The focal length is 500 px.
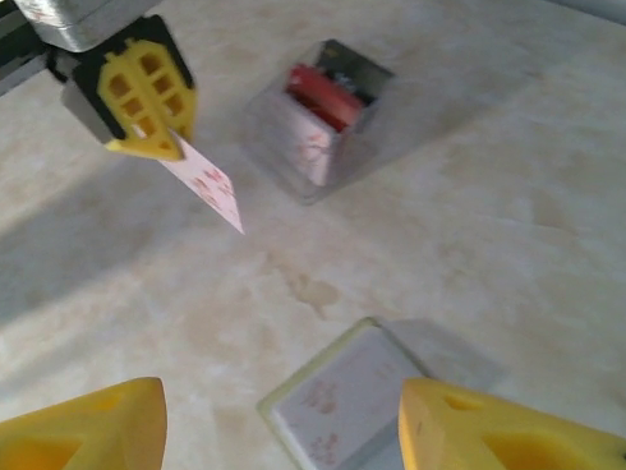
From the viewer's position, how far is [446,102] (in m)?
0.499

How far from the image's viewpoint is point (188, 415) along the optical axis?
0.366m

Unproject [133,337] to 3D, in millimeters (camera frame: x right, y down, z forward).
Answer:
(-147, 84, 406)

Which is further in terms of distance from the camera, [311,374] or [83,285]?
[83,285]

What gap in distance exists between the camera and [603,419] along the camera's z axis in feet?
1.081

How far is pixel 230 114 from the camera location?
53.8 centimetres

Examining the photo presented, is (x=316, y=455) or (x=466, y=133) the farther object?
(x=466, y=133)

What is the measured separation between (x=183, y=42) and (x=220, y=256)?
337mm

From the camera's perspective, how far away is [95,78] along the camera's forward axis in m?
0.213

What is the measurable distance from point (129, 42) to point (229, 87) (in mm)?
356

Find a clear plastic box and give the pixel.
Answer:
(318, 129)

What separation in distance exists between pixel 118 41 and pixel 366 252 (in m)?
0.263

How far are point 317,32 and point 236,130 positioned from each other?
17.4cm

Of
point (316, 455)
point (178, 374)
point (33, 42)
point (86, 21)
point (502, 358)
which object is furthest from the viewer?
point (178, 374)

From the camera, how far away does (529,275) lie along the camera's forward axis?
38.9cm

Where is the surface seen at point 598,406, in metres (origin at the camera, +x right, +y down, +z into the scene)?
(0.181, 0.109, 0.334)

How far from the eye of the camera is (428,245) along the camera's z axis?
415 millimetres

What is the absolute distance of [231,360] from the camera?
38.4cm
